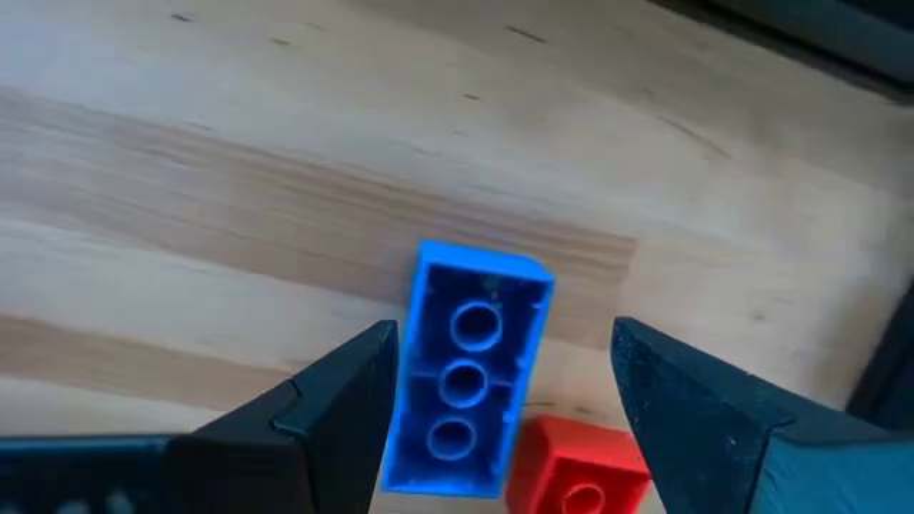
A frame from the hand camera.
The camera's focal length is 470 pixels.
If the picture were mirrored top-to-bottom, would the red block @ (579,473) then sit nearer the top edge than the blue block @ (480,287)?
yes

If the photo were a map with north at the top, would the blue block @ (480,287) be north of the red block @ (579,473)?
yes

